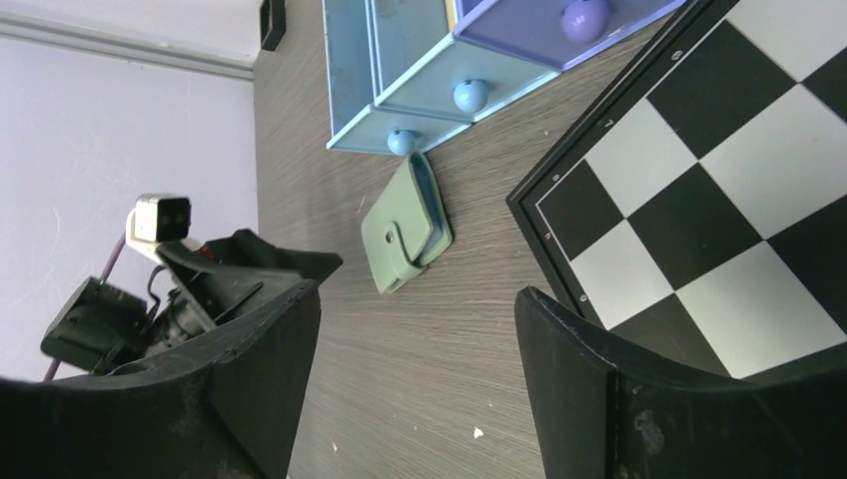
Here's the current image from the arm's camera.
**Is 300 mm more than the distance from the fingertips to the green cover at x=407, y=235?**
Yes.

